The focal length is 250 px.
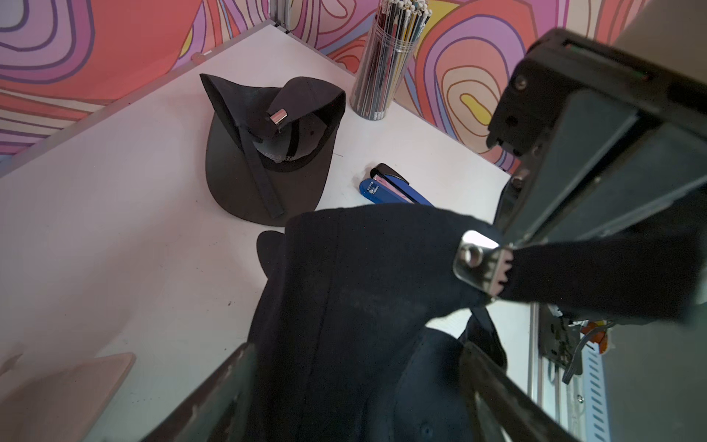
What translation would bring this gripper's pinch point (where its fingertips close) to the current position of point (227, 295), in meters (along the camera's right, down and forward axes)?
(-0.154, 0.038, 0.203)

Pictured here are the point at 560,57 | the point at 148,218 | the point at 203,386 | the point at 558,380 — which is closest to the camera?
the point at 203,386

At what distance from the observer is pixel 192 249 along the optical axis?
31.0 centimetres

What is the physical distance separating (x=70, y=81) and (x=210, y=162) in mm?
209

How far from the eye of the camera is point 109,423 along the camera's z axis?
0.224 meters

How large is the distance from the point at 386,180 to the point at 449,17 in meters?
0.336

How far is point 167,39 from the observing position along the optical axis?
0.416 m

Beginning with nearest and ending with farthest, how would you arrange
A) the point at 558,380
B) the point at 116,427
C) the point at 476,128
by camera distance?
the point at 116,427 → the point at 558,380 → the point at 476,128

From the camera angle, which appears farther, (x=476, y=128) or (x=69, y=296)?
(x=476, y=128)

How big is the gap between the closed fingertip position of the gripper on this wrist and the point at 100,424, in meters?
0.290

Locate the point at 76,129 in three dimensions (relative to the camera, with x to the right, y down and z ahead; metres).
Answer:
(-0.393, -0.116, 0.348)

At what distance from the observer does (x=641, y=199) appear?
0.080 metres

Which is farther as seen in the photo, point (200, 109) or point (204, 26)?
point (204, 26)

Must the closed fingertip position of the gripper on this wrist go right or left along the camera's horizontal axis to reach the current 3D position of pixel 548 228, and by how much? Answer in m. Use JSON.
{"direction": "right", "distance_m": 0.068}

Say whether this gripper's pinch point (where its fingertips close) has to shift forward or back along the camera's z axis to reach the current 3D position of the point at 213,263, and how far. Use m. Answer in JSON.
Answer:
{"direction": "forward", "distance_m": 0.214}

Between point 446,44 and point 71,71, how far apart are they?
0.614 meters

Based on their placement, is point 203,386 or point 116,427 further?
point 116,427

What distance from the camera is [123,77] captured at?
1.260 ft

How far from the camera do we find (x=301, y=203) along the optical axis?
347 millimetres

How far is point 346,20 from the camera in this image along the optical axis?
56.4 centimetres

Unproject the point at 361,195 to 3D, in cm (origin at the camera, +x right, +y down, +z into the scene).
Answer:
(1.2, -3.5, 42.2)

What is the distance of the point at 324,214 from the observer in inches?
4.31

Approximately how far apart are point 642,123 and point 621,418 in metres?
0.516

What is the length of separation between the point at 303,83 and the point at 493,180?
0.432 metres

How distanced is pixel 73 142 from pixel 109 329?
24.6cm

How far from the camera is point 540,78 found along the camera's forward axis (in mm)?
100

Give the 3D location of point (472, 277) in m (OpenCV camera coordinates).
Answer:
(0.041, 0.020, 0.087)
